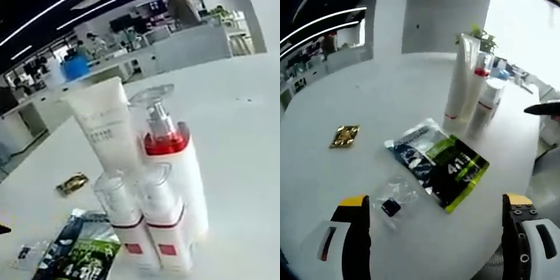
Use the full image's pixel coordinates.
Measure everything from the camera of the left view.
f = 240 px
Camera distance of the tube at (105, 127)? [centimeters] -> ~21.3 centimeters
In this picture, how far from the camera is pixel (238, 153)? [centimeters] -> ~36.0 centimeters
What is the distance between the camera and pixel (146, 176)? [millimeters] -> ~173 millimeters
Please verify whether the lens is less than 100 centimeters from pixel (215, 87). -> Yes
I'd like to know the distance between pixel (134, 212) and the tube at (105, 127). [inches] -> ~3.2 inches
